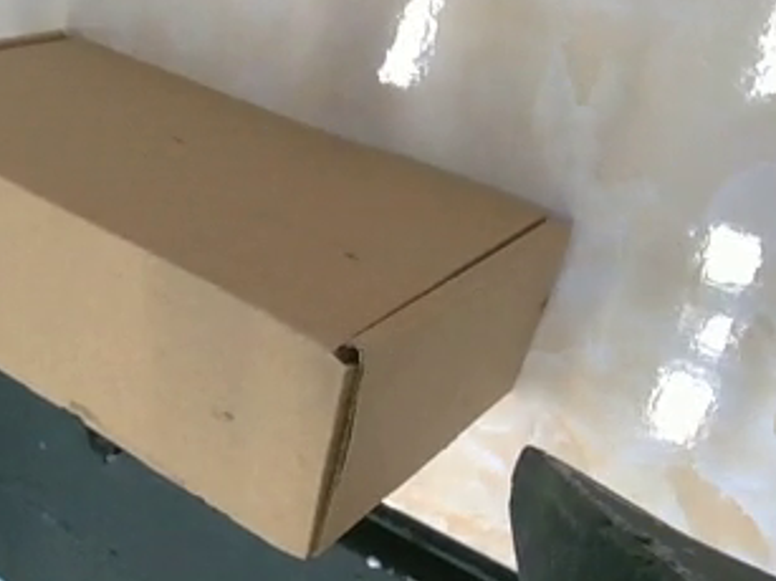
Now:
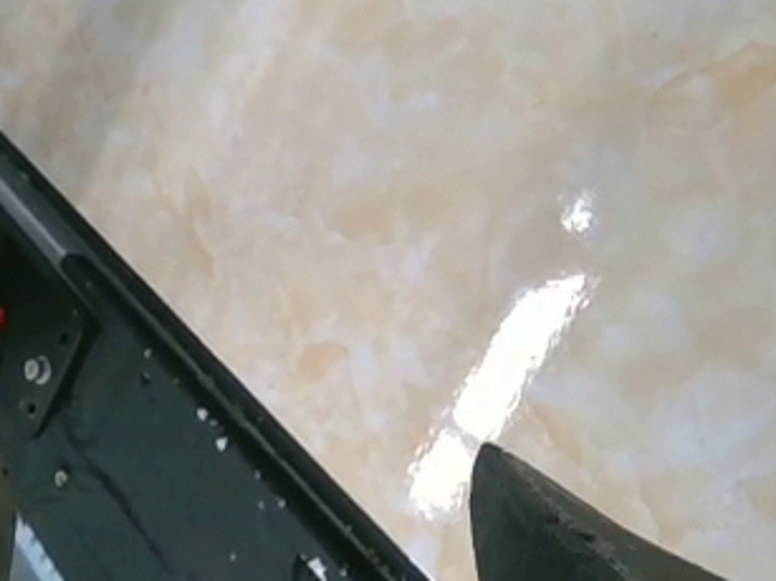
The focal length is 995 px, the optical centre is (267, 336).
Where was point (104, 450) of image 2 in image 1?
out of view
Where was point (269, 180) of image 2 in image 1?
out of view
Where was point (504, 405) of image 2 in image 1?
hidden
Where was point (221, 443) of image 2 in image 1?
out of view
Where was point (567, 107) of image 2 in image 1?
out of view
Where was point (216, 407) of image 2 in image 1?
out of view
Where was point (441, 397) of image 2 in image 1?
hidden
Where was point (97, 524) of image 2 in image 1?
out of view
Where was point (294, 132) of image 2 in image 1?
out of view
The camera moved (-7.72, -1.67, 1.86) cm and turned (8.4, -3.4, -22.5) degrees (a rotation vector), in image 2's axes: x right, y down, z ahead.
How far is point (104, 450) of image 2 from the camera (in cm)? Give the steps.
In image 1: out of view, so can't triangulate
Estimated depth ≈ 44.1 cm
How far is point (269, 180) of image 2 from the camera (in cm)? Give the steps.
In image 1: out of view, so can't triangulate
Estimated depth ≈ 39.0 cm
